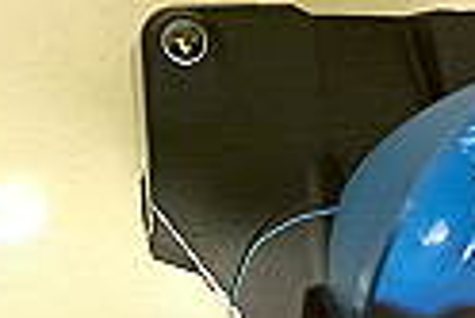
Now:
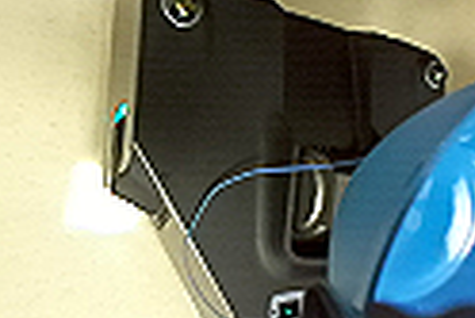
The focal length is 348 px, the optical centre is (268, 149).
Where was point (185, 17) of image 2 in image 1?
[190, 52]
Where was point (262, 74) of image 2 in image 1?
[292, 96]
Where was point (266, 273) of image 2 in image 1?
out of view
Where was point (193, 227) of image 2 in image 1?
[236, 294]
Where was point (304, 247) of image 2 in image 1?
hidden
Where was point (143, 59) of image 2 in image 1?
[151, 110]
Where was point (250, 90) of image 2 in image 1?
[281, 117]
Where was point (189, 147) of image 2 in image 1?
[217, 201]
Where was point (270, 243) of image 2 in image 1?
hidden
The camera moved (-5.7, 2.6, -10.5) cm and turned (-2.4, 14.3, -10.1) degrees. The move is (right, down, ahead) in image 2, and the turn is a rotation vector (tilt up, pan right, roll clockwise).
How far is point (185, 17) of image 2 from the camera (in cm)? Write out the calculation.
Match in image 1: (190, 52)
Lens distortion: small
Corrected for the turn = (190, 52) rotated by (2.4, -14.3, 10.1) degrees = (112, 5)
Disparity in x = 112 - 185 = -73 px
Pixels from centre = 112 - 268 = -156 px
Depth = (focal length * move right - pixels from centre * move ahead) / disparity = (348 * (-5.7) - (-156) * (-10.5)) / (-73) = (-1983.6 - 1638) / (-73) = -3621.6 / (-73) = 49.6 cm
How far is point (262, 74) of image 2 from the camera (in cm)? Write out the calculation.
Match in image 1: (292, 96)
Lens distortion: small
Corrected for the turn = (292, 96) rotated by (2.4, -14.3, 10.1) degrees = (215, 78)
Disparity in x = 215 - 262 = -47 px
Pixels from centre = 215 - 268 = -53 px
Depth = (focal length * move right - pixels from centre * move ahead) / disparity = (348 * (-5.7) - (-53) * (-10.5)) / (-47) = (-1983.6 - 556.5) / (-47) = -2540.1 / (-47) = 54.0 cm
